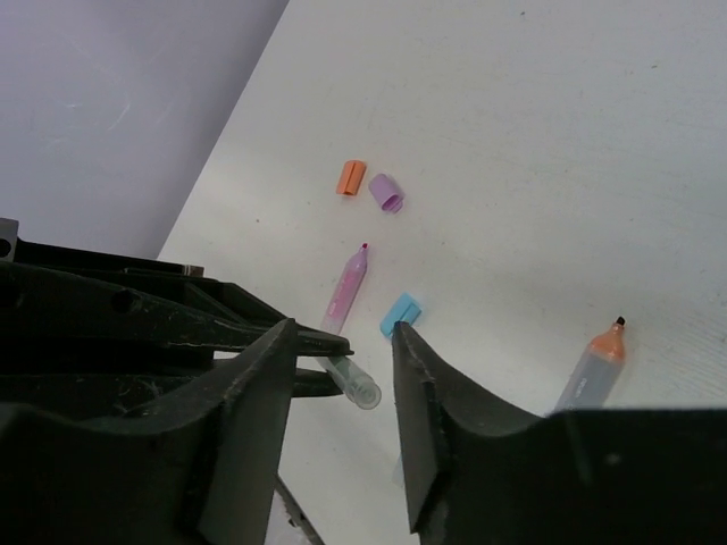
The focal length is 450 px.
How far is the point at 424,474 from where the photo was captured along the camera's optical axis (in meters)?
0.070

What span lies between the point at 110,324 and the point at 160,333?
0.016 meters

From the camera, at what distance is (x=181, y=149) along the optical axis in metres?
0.812

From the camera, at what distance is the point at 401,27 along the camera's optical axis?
1.810 ft

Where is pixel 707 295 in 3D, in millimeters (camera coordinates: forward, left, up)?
(276, -215, -10)

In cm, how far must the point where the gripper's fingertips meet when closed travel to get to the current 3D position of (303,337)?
2.2

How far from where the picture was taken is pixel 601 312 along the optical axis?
1.026 ft

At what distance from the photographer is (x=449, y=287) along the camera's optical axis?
0.400 meters

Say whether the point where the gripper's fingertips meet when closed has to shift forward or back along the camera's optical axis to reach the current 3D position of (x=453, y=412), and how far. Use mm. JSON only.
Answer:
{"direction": "back", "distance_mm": 76}

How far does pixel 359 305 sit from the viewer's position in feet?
1.518

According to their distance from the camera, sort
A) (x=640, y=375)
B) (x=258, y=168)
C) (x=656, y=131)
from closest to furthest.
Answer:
(x=640, y=375)
(x=656, y=131)
(x=258, y=168)

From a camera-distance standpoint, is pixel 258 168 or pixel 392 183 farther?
pixel 258 168

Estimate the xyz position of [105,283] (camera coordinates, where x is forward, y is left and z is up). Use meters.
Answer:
(0.150, 0.088, -0.001)

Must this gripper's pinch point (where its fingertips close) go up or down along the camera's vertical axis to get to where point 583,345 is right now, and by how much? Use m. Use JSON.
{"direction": "down", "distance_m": 0.031}

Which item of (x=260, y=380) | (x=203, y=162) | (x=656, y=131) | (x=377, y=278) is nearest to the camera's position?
(x=260, y=380)

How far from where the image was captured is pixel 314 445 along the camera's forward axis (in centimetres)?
44.7

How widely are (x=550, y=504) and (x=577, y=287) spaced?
0.329m

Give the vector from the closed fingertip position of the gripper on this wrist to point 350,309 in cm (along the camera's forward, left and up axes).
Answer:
(32.0, 0.8, -1.5)

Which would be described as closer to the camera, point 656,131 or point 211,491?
point 211,491

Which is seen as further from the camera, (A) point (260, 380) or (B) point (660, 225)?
(B) point (660, 225)

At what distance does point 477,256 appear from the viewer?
390 mm

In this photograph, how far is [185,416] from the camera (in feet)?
0.227

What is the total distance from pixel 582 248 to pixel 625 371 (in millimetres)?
95

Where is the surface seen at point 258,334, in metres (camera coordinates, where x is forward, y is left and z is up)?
(0.162, 0.039, -0.020)

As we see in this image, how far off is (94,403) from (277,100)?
642mm

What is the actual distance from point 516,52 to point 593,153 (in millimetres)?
147

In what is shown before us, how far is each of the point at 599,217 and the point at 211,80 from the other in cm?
71.8
